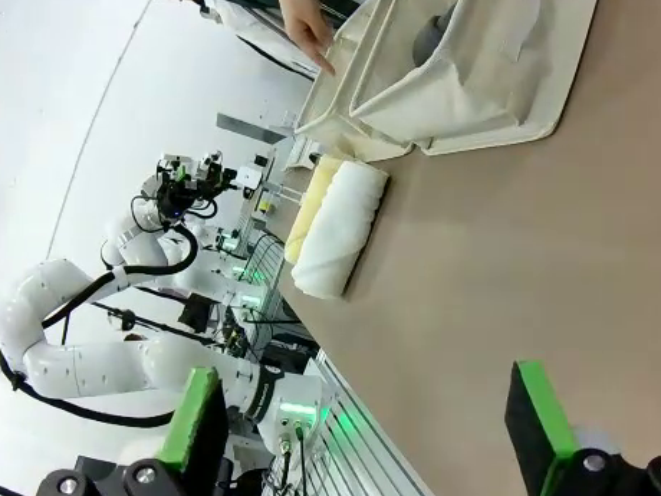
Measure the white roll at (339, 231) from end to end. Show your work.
True size ≈ 20.7 cm
Edges: (310, 295), (369, 167)
Size in the image = √((369 - 310)² + (295 - 167)²) = 141 px
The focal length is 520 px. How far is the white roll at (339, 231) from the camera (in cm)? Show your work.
Depth = focal length · true size / size in the image = 520 · 20.7 / 141 = 76.3 cm
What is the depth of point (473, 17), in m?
0.39
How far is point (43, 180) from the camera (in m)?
3.90
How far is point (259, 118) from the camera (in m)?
4.55
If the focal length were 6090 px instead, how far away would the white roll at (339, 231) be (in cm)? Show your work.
Depth = focal length · true size / size in the image = 6090 · 20.7 / 141 = 894.1 cm
